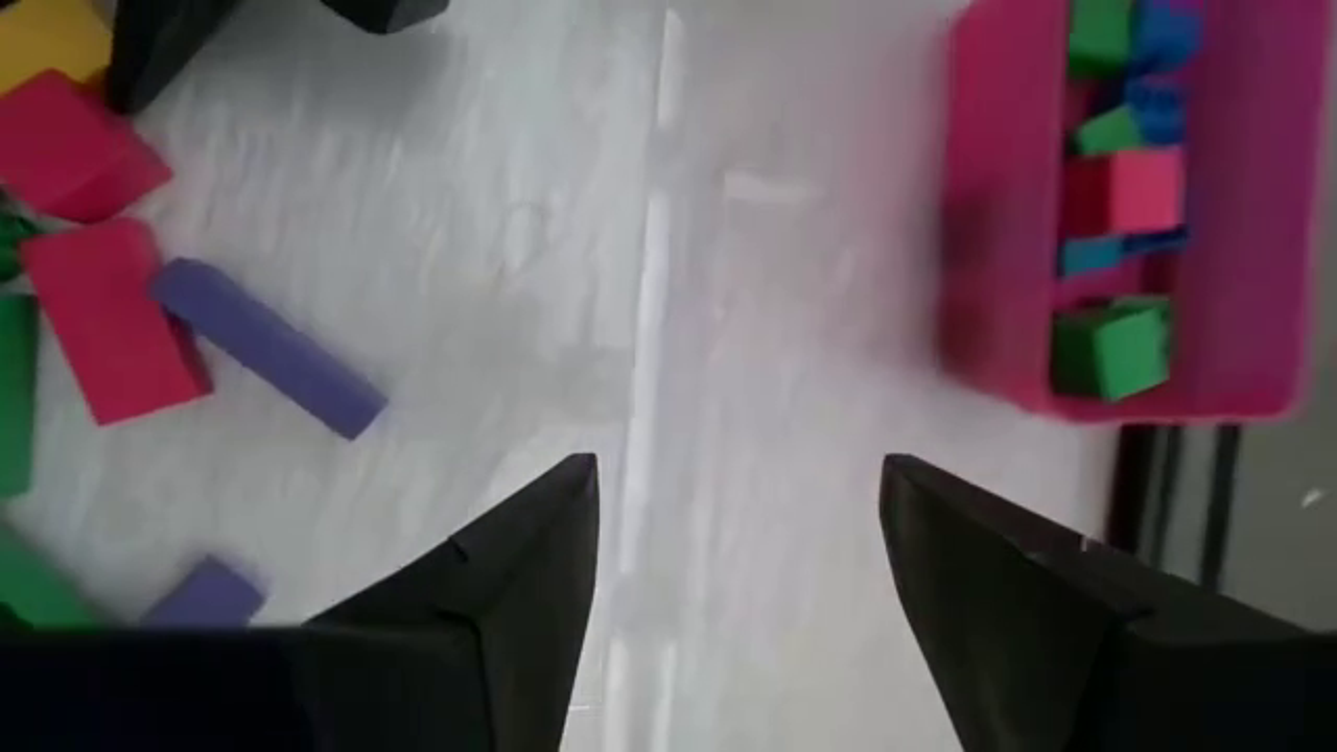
Which of the green bar located at (38, 596) or the yellow block located at (76, 40) would a wiper moving upward from the image's bottom border reach sooner?
[A] the yellow block
[B] the green bar

[B]

Would a gripper entering from the left border of the photo reach the yellow block located at (76, 40) sooner than one entering from the right border?
[A] no
[B] yes

[B]

Scanning the photo bottom row first and moving up, which gets encountered later, the yellow block located at (76, 40) or the green bar located at (38, 596)?
[A] the yellow block
[B] the green bar

[A]

